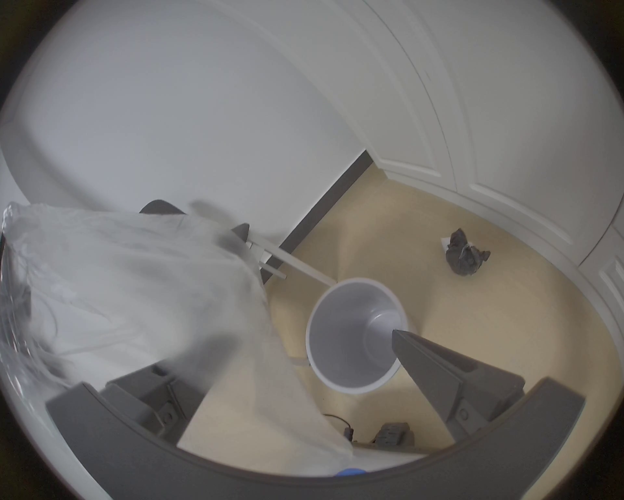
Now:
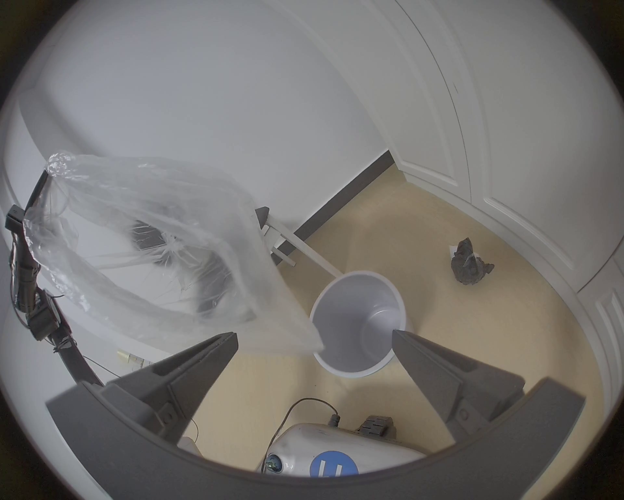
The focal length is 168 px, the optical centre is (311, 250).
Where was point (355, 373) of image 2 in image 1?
[363, 387]
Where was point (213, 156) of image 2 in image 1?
[188, 176]
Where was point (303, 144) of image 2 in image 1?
[279, 154]
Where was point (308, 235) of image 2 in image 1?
[295, 247]
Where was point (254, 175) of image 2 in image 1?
[233, 192]
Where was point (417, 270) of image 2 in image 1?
[411, 267]
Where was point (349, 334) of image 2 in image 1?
[351, 344]
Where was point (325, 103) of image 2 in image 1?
[297, 109]
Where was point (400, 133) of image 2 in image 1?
[376, 131]
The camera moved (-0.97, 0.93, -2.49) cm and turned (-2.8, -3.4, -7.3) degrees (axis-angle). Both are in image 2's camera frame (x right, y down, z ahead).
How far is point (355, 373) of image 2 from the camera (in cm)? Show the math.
Same point in image 1: (363, 387)
Lens distortion: too large to triangulate
Depth by eye ≈ 26.2 cm
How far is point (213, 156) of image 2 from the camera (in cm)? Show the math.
Same point in image 1: (188, 176)
Lens distortion: too large to triangulate
Depth by eye ≈ 66.5 cm
